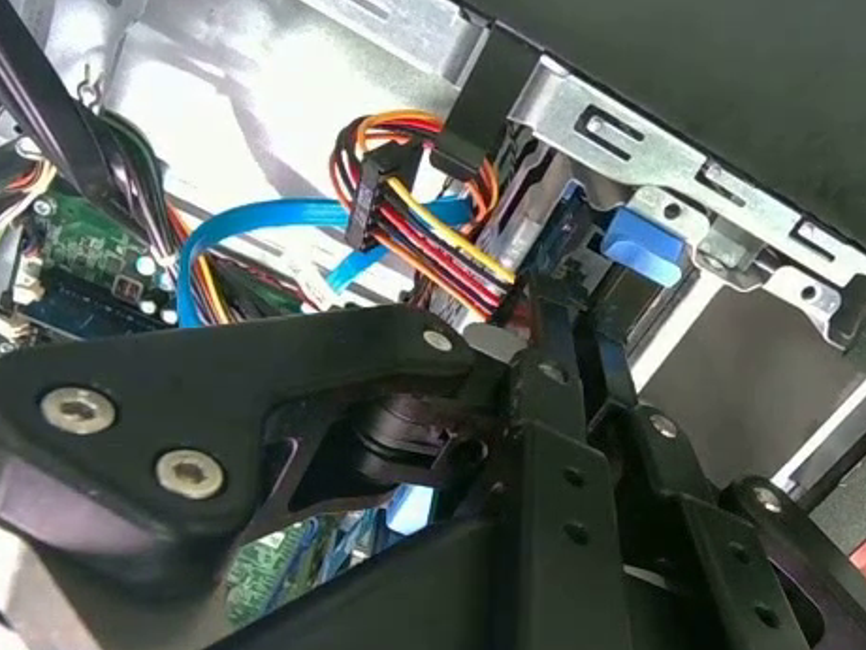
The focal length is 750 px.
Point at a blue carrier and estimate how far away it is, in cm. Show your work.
Pixel: (637, 260)
Edges: (605, 227), (680, 265)
Span in pixels = sqrt((680 - 605)**2 + (265 - 227)**2) = 84 px
Physical span ~ 1.7 cm
Depth = focal length * physical span / span in pixels = 750 * 1.7 / 84 = 15.2 cm
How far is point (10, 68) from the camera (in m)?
0.162
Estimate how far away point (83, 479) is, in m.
0.064
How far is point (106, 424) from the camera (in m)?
0.070
